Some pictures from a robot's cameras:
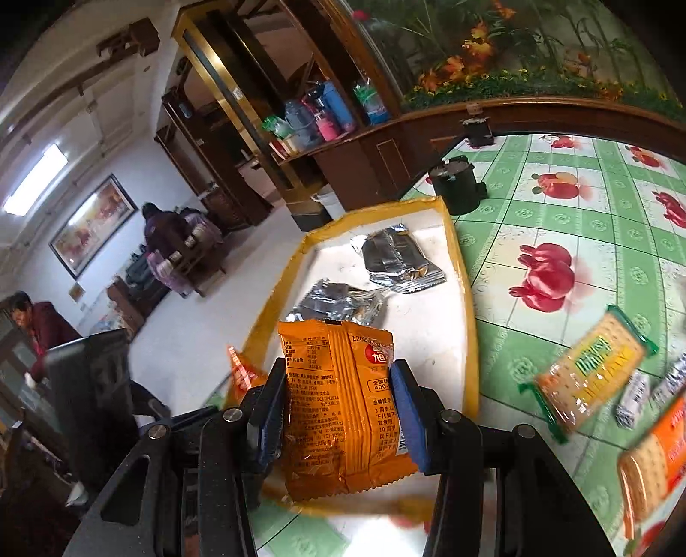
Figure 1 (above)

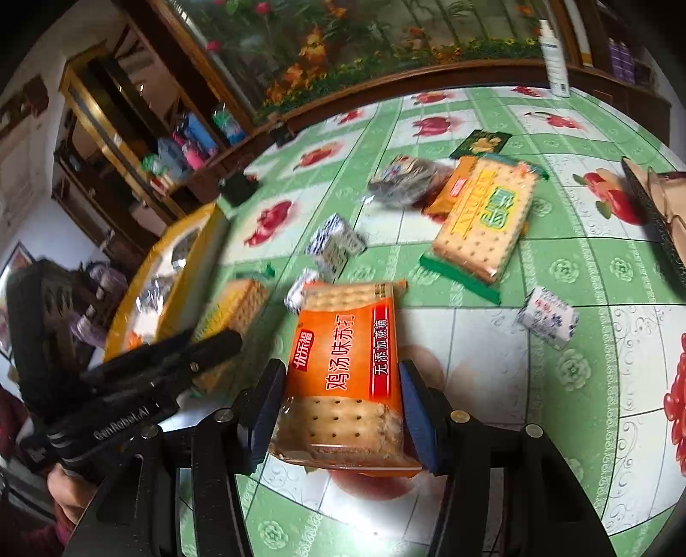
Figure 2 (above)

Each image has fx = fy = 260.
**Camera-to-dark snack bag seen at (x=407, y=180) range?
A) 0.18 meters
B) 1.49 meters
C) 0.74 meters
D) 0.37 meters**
A) 0.18 meters

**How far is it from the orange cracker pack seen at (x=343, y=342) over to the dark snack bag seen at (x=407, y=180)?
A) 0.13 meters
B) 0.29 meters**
A) 0.13 meters

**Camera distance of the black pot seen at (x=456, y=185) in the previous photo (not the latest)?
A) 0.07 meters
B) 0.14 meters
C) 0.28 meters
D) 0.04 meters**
C) 0.28 meters

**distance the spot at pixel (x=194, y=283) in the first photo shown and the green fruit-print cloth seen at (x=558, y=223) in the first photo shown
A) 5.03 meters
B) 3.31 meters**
B) 3.31 meters

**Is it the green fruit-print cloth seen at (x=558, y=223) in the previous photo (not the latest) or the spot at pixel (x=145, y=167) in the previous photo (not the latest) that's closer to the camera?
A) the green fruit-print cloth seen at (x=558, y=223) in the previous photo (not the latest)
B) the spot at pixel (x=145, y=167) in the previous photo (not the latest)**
A) the green fruit-print cloth seen at (x=558, y=223) in the previous photo (not the latest)

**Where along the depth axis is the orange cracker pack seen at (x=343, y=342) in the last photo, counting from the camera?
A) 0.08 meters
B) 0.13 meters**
B) 0.13 meters

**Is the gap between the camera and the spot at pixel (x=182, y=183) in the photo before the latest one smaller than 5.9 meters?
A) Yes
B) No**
A) Yes

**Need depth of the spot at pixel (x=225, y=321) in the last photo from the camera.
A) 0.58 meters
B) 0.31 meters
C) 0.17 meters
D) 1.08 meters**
C) 0.17 meters

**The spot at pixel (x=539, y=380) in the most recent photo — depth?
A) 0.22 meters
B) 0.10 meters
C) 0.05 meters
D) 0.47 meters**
B) 0.10 meters

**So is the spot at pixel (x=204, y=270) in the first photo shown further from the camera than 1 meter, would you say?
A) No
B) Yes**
B) Yes

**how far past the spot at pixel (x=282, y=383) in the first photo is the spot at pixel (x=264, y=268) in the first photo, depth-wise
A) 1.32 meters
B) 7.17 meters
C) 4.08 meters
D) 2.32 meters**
D) 2.32 meters

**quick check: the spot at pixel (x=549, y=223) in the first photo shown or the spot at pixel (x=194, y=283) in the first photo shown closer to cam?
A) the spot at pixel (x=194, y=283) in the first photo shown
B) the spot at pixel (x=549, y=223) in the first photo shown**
B) the spot at pixel (x=549, y=223) in the first photo shown

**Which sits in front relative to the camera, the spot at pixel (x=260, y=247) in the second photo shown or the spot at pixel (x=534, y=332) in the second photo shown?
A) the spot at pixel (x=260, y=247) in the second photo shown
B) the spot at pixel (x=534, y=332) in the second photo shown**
B) the spot at pixel (x=534, y=332) in the second photo shown

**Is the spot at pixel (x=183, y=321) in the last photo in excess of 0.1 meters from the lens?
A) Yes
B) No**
A) Yes

